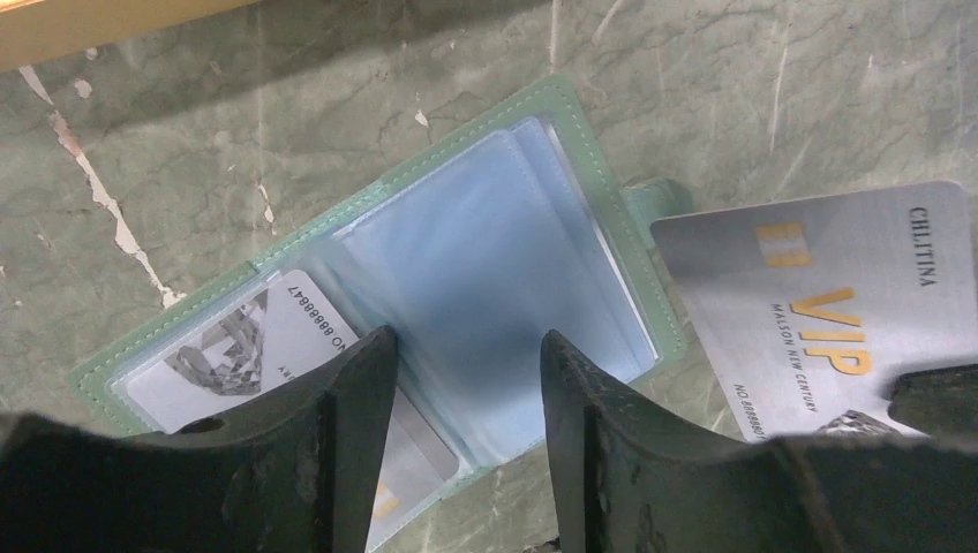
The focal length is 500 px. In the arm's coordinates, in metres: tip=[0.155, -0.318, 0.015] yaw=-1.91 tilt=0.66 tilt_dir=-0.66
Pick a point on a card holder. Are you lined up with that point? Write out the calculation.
Card holder: pixel (461, 254)
Where the gripper would land if lowered vertically: (467, 337)
Gap right in the picture ≈ -0.002 m
Gap up in the picture ≈ 0.026 m
Picture right, in the arm's axes = (cos(yaw), sin(yaw)) = (cos(-1.91), sin(-1.91)) = (-0.333, -0.943)
Picture up, in the arm's axes = (-sin(yaw), cos(yaw)) = (0.943, -0.333)
Move = gap right × picture right + gap up × picture up = -0.002 × (-0.333, -0.943) + 0.026 × (0.943, -0.333) = (0.025, -0.007) m
Target = tip + move = (0.155, -0.318) + (0.025, -0.007) = (0.180, -0.325) m
Distance to move = √(0.025² + (-0.007)²) = 0.026 m
Lined up (within 0.02 m)? 0.026 ≥ 0.02, so no
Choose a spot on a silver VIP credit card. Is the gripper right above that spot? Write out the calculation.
Silver VIP credit card: pixel (830, 298)
Where the gripper would land if lowered vertically: (467, 337)
Gap right in the picture ≈ 0.065 m
Gap up in the picture ≈ 0.026 m
Picture right, in the arm's axes = (cos(yaw), sin(yaw)) = (cos(-1.91), sin(-1.91)) = (-0.333, -0.943)
Picture up, in the arm's axes = (-sin(yaw), cos(yaw)) = (0.943, -0.333)
Move = gap right × picture right + gap up × picture up = 0.065 × (-0.333, -0.943) + 0.026 × (0.943, -0.333) = (0.003, -0.070) m
Target = tip + move = (0.155, -0.318) + (0.003, -0.070) = (0.158, -0.388) m
Distance to move = √(0.003² + (-0.070)²) = 0.070 m
Lined up (within 0.02 m)? 0.070 ≥ 0.02, so no
